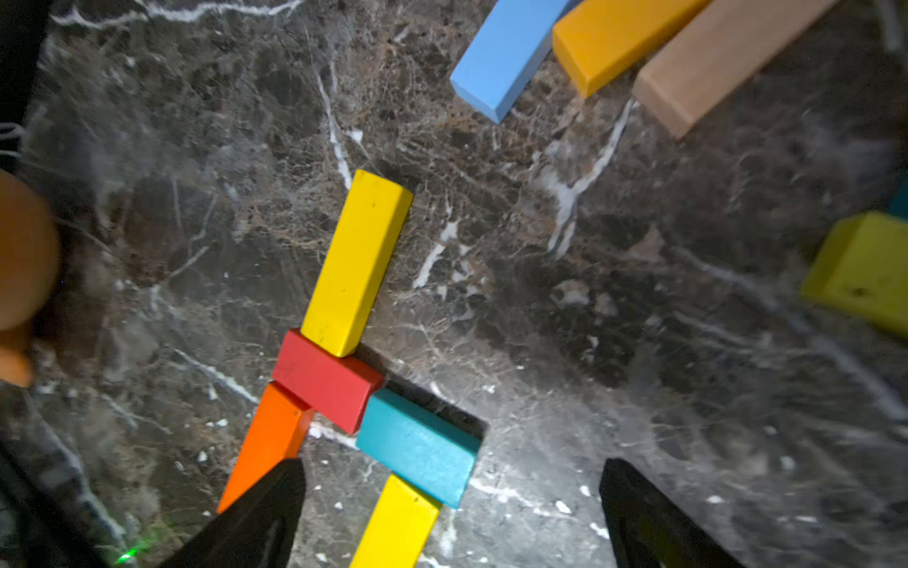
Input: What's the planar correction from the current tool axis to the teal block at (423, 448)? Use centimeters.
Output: Left by 1.3 centimeters, down by 4.5 centimeters
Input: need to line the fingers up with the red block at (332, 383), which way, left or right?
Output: Left
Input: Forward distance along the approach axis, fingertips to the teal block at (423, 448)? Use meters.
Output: 0.044 meters
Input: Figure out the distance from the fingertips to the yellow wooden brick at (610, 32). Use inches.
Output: 6.6 inches
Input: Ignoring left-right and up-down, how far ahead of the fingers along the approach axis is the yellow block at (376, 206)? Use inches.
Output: 4.0 inches
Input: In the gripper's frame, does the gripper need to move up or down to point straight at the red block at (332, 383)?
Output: Down
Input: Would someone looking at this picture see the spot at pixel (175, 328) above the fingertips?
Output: Yes
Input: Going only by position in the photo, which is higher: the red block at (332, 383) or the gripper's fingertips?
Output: The red block at (332, 383)
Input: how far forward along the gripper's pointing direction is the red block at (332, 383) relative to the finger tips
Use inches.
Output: 2.7 inches
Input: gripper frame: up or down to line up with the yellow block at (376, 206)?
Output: Up
